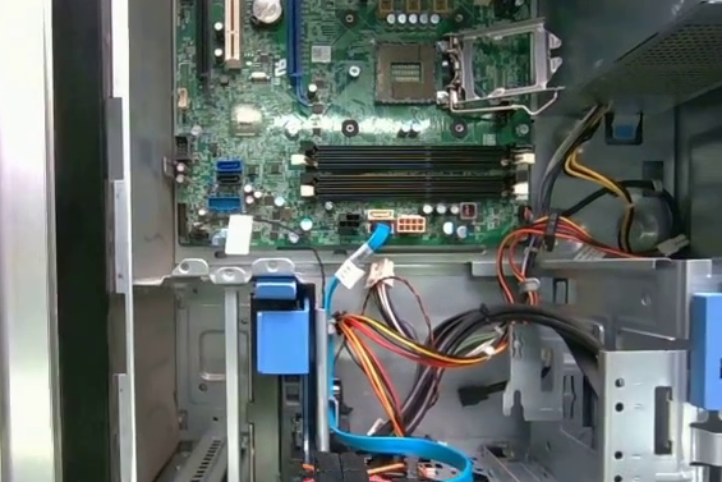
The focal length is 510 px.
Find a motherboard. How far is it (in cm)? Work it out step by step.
Location: (340, 110)
Edges: (174, 108), (528, 108)
Span in the image = 528 - 174 = 354 px
True span: about 23.5 cm
Distance from the camera = focal length * true span / span in the image = 510 * 23.5 / 354 = 33.9 cm
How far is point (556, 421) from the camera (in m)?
0.317
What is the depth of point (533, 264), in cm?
33.2
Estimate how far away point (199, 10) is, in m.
0.335
